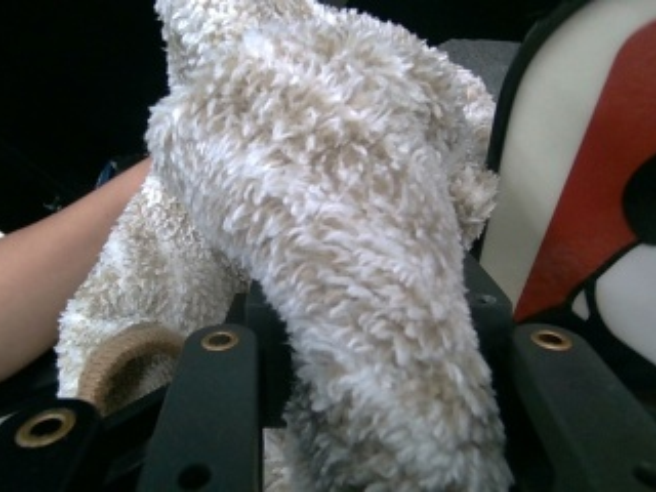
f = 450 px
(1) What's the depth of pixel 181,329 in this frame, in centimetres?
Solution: 11.4 cm
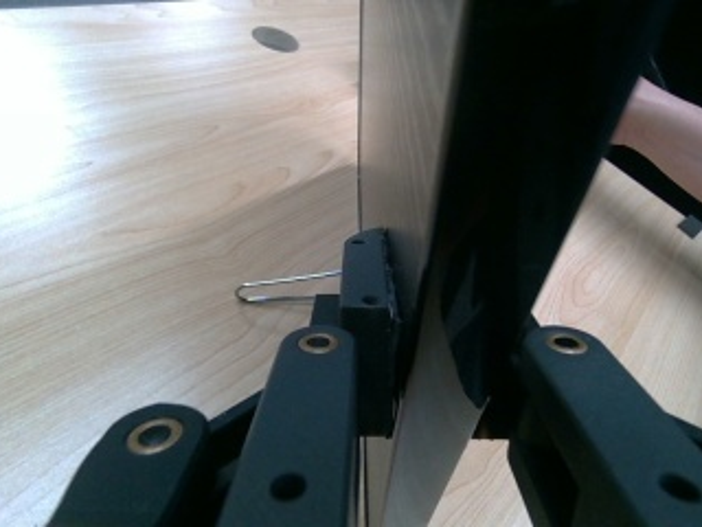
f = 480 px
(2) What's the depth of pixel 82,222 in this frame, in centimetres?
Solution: 27.5 cm
